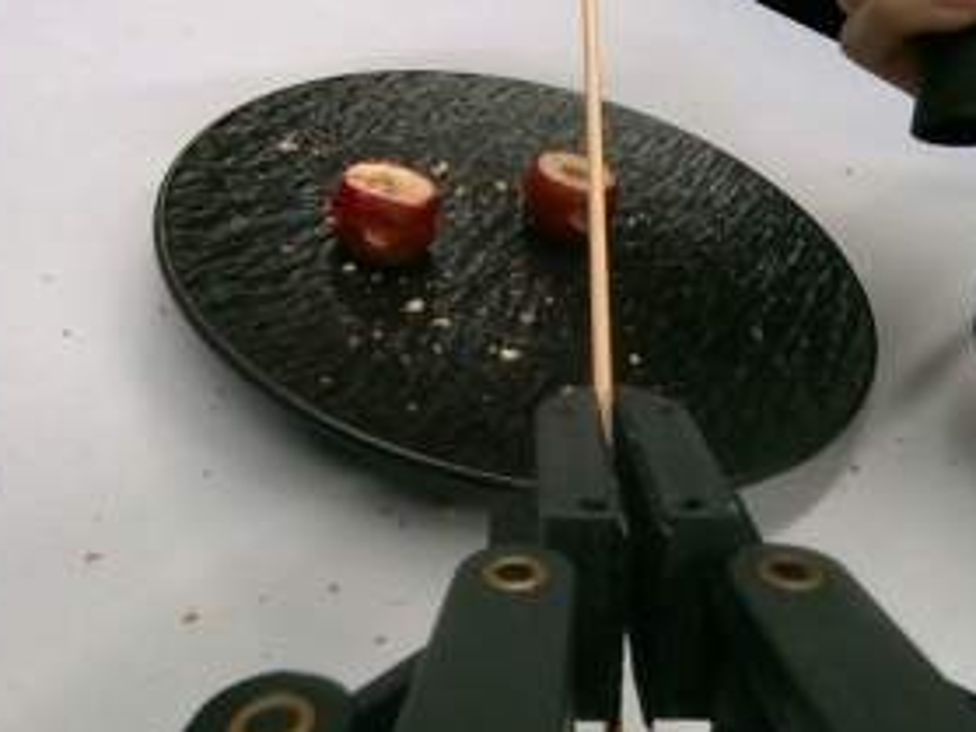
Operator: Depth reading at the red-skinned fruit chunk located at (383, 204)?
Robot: 20.4 cm
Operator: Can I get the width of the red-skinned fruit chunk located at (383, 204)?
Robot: 3.0 cm
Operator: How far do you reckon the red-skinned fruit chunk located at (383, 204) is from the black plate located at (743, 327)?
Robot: 11.1 cm
